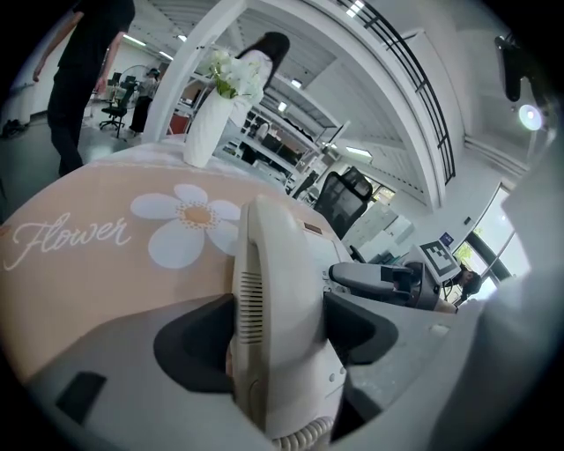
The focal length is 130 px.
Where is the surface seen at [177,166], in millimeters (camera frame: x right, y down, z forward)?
(-223, -130, 234)

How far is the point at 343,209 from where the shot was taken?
1.084 m

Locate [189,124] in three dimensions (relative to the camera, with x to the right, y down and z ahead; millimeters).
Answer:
(-1422, -1598, 1534)

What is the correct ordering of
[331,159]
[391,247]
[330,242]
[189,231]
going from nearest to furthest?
1. [189,231]
2. [330,242]
3. [391,247]
4. [331,159]

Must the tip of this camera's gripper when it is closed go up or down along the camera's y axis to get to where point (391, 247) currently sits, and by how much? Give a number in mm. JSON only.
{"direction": "down", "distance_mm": 434}

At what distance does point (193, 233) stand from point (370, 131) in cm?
389.9

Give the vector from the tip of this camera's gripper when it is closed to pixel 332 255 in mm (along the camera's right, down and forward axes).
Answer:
(72, -8, 82)

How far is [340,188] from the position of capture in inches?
39.93

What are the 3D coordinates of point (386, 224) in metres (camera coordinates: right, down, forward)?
(2.685, -0.056, 2.834)

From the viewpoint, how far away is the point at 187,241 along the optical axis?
0.142m

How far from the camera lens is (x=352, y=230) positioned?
11.936ft

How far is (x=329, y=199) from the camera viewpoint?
1.043 metres

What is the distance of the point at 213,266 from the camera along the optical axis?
0.463ft

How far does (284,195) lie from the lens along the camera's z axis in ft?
1.670

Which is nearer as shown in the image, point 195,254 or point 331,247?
point 195,254

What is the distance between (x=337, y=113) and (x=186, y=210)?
4081 millimetres

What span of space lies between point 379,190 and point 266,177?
13.513 feet

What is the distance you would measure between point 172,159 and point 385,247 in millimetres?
3748

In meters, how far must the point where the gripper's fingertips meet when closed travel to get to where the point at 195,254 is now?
0.112

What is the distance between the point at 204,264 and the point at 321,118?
219.0 cm

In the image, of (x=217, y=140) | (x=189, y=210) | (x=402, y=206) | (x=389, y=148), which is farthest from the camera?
(x=402, y=206)

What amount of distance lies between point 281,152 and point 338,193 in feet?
5.528

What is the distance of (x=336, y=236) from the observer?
508 millimetres

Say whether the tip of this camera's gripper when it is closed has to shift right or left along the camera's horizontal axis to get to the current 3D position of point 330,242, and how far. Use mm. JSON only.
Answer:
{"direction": "right", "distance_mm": 74}

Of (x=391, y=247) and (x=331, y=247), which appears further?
(x=391, y=247)

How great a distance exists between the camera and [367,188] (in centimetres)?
101.9

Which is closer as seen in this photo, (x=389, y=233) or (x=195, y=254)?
(x=195, y=254)
